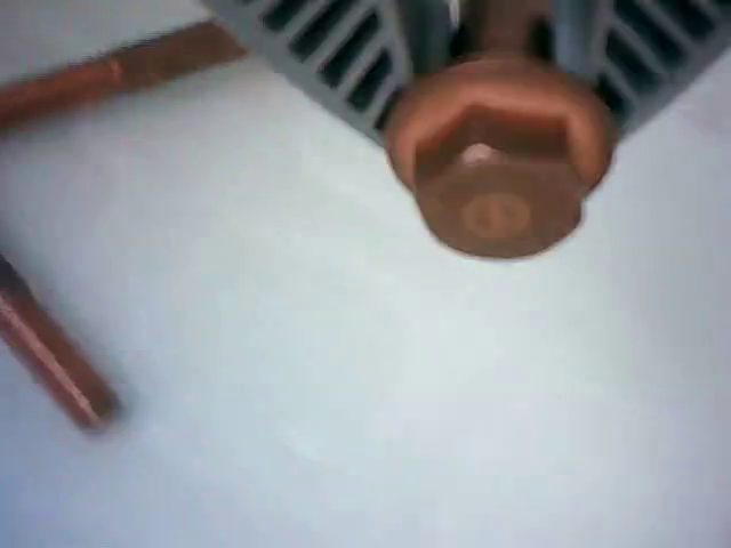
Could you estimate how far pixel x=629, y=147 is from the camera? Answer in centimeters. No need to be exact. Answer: ~20 centimetres
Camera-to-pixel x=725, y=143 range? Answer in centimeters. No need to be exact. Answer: ~20 centimetres
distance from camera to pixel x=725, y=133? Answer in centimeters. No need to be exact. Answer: ~19 centimetres
